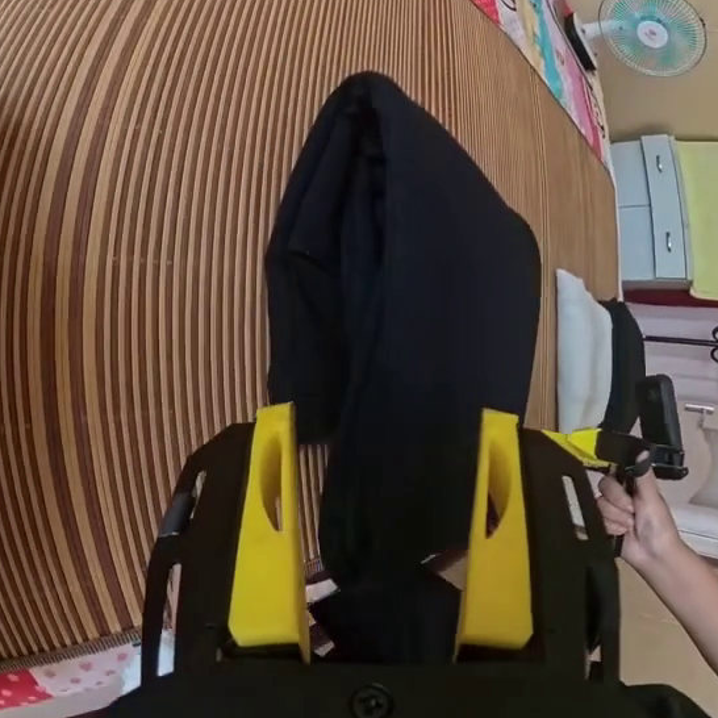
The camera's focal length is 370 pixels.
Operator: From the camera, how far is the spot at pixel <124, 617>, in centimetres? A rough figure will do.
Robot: Depth: 18 cm.
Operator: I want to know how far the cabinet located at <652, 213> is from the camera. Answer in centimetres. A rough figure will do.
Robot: Its depth is about 151 cm.
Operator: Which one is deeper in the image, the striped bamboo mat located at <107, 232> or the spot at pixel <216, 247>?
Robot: The spot at pixel <216, 247>.
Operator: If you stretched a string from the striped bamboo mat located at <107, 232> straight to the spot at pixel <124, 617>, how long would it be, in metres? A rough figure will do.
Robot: ~0.25 m
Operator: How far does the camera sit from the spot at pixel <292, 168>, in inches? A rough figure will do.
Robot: Maybe 10 in.
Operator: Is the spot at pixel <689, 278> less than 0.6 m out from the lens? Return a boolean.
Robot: false
